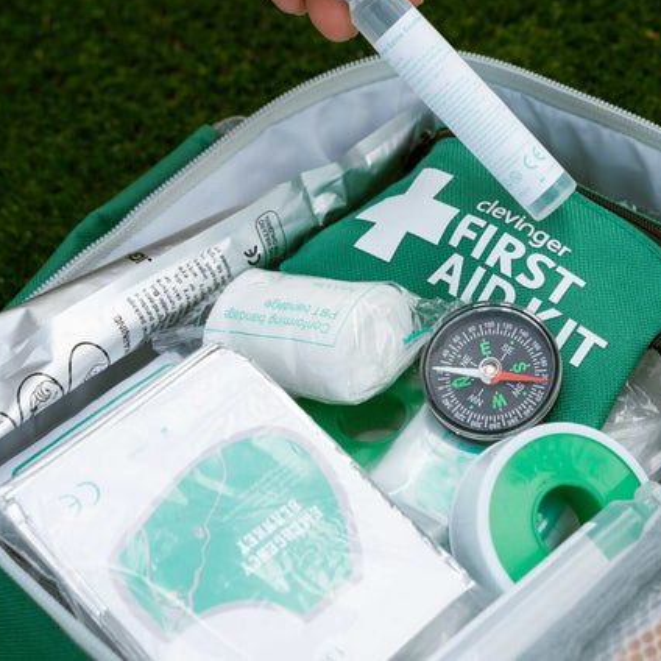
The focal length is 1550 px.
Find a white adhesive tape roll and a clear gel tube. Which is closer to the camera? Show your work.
White adhesive tape roll: pixel (535, 498), depth ≈ 47.4 cm
Clear gel tube: pixel (455, 91), depth ≈ 52.2 cm
Depths: 47.4 < 52.2
Closer to the camera: white adhesive tape roll
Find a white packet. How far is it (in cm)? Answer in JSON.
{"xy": [323, 332], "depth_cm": 50.3}
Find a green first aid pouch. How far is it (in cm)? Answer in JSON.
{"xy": [529, 265], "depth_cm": 53.4}
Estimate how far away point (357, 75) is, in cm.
59.8
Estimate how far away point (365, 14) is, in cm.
53.5
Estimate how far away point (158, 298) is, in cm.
53.9
